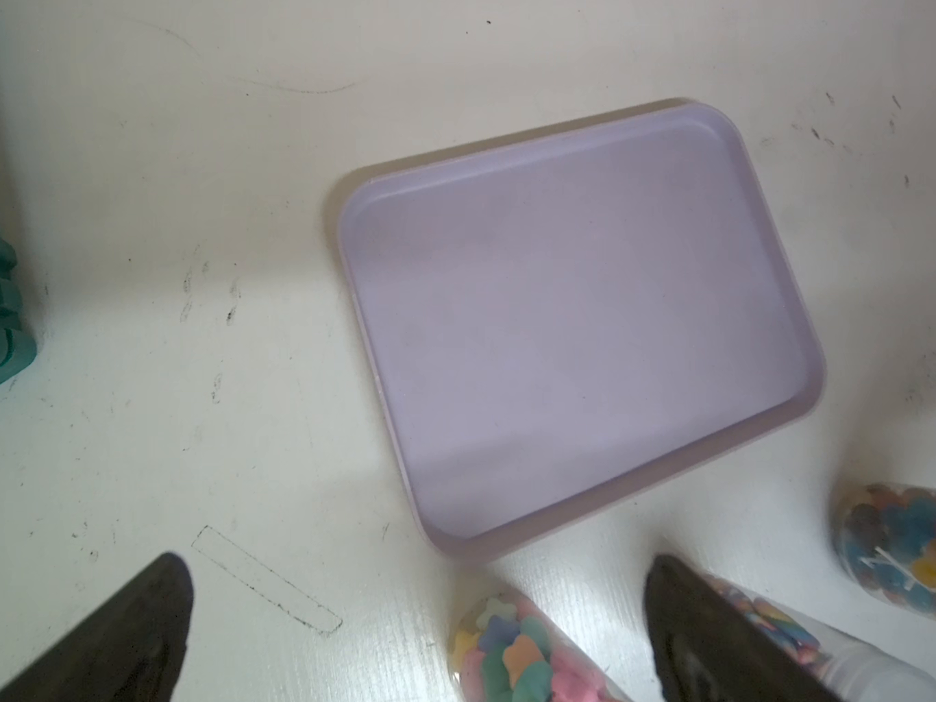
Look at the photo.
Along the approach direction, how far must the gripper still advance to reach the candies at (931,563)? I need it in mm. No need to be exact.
The forward offset of the candies at (931,563) from the gripper's fingertips along the gripper's pointing direction is 112 millimetres.
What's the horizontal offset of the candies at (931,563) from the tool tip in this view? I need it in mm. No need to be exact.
The left-right offset of the candies at (931,563) with respect to the end effector is 293 millimetres right.
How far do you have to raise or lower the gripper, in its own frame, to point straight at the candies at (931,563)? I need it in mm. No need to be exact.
The TCP, moving up or down in the tool frame to center on the candies at (931,563), needs to go 147 millimetres down.
